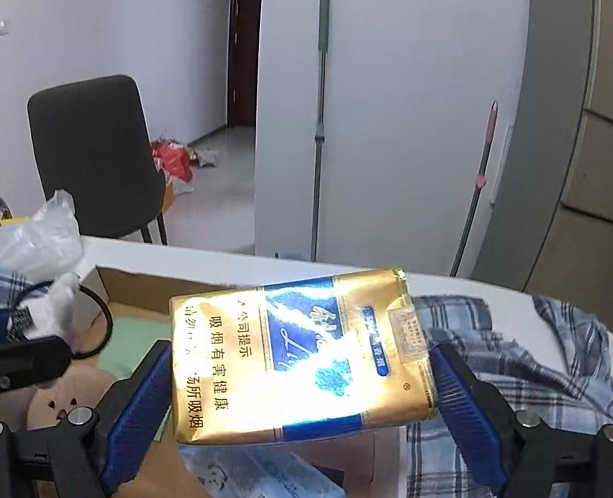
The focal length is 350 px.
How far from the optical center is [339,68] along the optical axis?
1078 mm

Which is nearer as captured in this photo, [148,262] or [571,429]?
[571,429]

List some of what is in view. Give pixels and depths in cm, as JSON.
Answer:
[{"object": "light blue packet", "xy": [269, 494], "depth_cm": 11.7}]

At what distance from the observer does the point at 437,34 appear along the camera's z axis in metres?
0.945

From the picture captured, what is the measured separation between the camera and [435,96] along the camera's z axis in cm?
105.9

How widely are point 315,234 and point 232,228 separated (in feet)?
2.395

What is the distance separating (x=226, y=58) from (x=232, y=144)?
1.171 meters

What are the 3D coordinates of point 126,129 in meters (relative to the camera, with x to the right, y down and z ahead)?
(-0.512, -0.342, 0.844)

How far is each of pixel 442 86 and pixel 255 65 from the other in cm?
305.0

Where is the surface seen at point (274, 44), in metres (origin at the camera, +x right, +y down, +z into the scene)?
(-0.112, -0.728, 1.068)

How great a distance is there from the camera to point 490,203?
3.983 ft

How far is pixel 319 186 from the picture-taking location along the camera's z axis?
130.4 centimetres

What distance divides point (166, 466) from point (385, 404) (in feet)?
0.491

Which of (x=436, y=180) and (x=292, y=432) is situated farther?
(x=436, y=180)

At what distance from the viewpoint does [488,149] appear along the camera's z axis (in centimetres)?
83.3

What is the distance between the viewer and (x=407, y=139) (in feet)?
3.792

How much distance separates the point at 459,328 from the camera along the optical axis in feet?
0.945

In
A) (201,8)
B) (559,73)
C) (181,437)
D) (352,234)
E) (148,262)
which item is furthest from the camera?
(201,8)
